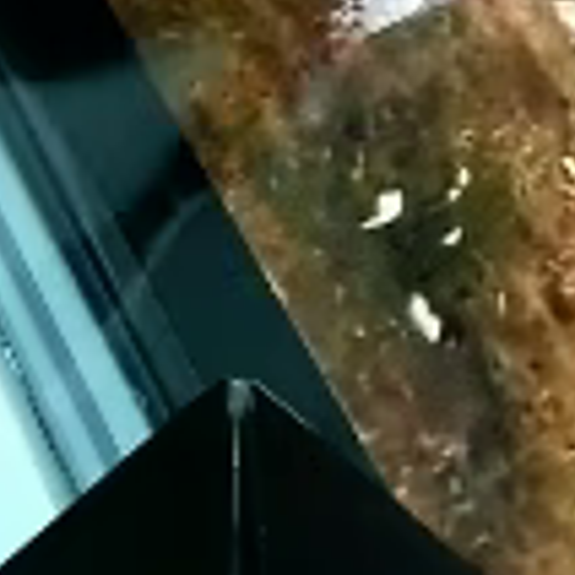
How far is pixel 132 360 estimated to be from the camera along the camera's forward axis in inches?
19.28

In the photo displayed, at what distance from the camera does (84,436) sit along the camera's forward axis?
1.600 feet

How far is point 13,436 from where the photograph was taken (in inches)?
19.63

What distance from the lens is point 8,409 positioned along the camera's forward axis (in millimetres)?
503

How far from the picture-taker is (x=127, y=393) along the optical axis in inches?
19.15
